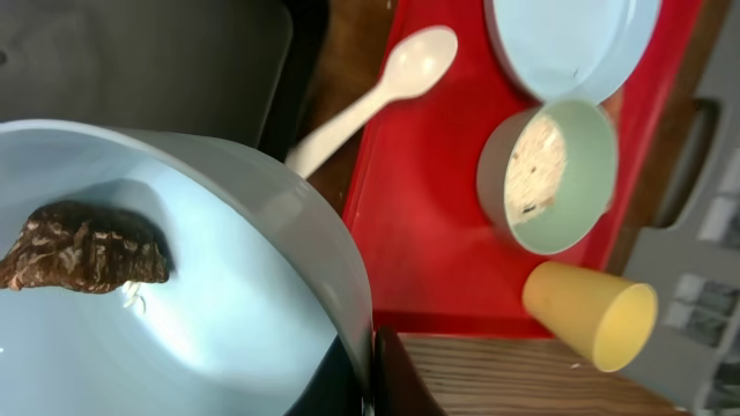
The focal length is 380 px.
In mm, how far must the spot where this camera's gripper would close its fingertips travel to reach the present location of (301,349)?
43

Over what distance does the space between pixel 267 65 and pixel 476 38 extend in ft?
0.509

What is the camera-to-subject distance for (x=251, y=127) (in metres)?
0.223

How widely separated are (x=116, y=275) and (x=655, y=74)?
465 mm

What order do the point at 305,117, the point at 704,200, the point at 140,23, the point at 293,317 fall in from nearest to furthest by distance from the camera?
the point at 293,317 < the point at 140,23 < the point at 305,117 < the point at 704,200

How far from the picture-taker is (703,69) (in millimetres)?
403

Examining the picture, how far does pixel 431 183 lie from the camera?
0.945 ft

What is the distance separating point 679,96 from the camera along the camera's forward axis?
0.396 m

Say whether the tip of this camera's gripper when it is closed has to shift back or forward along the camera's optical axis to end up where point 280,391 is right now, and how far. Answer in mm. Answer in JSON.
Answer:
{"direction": "forward", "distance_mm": 38}

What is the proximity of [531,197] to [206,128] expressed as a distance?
254mm

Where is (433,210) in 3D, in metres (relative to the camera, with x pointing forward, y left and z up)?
(0.295, -0.049, -0.001)

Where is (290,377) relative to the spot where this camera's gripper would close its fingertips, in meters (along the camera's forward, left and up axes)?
(0.037, 0.027, -0.026)

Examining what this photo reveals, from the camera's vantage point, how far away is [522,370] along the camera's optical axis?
392mm

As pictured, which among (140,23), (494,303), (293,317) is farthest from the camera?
(494,303)

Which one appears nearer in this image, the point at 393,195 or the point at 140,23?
the point at 140,23

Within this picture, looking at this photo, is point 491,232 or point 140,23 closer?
point 140,23

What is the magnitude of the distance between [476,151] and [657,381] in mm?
321

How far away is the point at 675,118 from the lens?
0.402 meters

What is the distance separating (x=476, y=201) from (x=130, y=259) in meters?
0.254

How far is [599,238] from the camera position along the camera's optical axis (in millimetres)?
383

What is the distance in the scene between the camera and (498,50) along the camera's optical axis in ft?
0.908

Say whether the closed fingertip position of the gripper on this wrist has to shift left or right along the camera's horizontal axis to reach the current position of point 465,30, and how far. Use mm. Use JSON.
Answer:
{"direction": "right", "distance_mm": 69}

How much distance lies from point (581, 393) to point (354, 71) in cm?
46.1

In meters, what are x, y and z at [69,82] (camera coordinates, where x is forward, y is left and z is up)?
(0.183, 0.149, 0.063)

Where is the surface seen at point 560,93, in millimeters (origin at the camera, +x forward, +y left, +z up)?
(308, -157, 96)

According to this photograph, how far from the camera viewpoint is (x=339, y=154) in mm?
253

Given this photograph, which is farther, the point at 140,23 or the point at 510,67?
the point at 510,67
